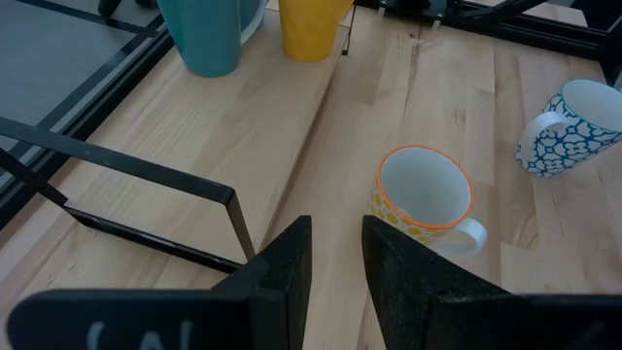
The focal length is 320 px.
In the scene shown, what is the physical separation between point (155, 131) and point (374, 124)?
0.285 m

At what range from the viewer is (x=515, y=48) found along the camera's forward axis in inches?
23.42

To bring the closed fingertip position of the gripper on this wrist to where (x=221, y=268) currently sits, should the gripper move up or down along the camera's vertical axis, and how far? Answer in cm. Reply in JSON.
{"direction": "down", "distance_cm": 7.0}

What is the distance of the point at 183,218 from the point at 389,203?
0.636ft

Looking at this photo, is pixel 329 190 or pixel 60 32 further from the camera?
pixel 60 32

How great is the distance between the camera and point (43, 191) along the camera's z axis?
0.918 ft

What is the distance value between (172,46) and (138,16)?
196.5 centimetres

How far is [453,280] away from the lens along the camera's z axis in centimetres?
6.3

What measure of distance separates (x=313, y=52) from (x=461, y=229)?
30.1cm

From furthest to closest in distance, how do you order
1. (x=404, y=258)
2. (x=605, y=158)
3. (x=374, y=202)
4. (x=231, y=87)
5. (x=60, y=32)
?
(x=60, y=32) → (x=605, y=158) → (x=231, y=87) → (x=374, y=202) → (x=404, y=258)

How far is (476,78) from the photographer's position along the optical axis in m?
0.533

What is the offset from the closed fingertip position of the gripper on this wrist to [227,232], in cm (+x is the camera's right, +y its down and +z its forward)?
(-9.1, 3.3, 18.9)

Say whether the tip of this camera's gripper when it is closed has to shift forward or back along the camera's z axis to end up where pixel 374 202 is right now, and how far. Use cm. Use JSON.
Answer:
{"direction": "forward", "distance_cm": 18.9}

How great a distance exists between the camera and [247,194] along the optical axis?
1.060 feet

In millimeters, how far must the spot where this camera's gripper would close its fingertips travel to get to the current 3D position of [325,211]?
262

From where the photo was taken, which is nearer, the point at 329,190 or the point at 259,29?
the point at 329,190

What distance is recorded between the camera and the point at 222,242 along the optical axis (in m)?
0.293

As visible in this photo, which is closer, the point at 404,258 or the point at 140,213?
the point at 404,258

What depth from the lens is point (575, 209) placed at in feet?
1.311

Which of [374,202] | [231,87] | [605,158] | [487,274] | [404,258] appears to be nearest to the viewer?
[404,258]

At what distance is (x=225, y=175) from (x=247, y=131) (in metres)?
0.064

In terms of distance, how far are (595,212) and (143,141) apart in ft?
1.834

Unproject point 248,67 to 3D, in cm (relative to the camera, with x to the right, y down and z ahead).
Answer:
(-8.8, -15.1, 42.9)

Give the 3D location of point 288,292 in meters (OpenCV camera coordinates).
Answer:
(-0.005, 0.022, 0.060)

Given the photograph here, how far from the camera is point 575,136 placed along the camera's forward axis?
0.351 m

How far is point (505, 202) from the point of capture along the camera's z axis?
0.397 m

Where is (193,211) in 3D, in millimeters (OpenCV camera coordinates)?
(-117, 32, 308)
